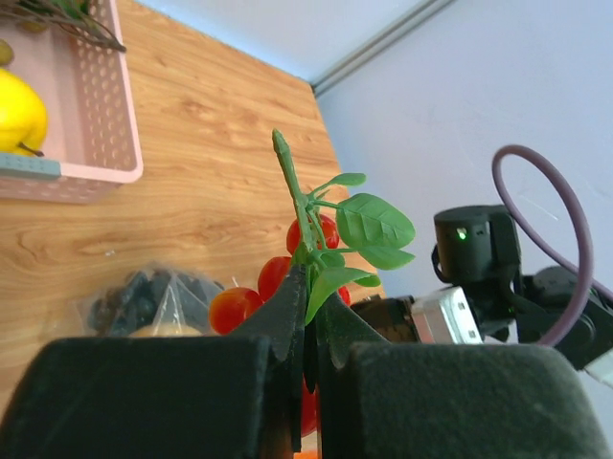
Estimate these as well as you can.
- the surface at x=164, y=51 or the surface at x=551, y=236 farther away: surface at x=551, y=236
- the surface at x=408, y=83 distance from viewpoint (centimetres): 78.4
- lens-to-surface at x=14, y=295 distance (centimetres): 28.7
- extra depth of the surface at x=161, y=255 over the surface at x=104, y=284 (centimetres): 5.7
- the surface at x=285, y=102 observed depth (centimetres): 73.2
